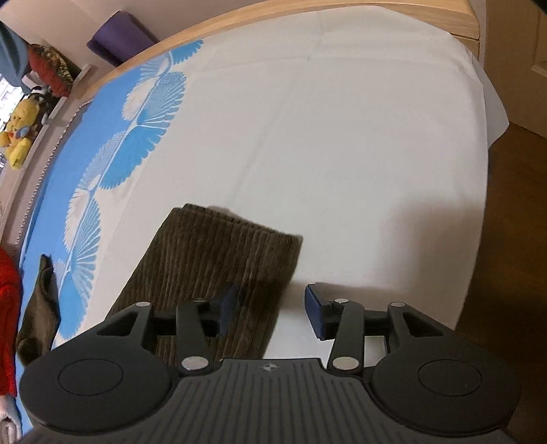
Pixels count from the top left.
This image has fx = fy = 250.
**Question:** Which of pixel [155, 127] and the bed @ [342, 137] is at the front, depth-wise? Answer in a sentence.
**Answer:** That's the bed @ [342, 137].

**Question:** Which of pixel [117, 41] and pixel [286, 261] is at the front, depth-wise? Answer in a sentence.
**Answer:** That's pixel [286, 261].

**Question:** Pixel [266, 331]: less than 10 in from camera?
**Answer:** Yes.

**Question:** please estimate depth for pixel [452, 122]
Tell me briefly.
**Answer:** 6.0 in, roughly.

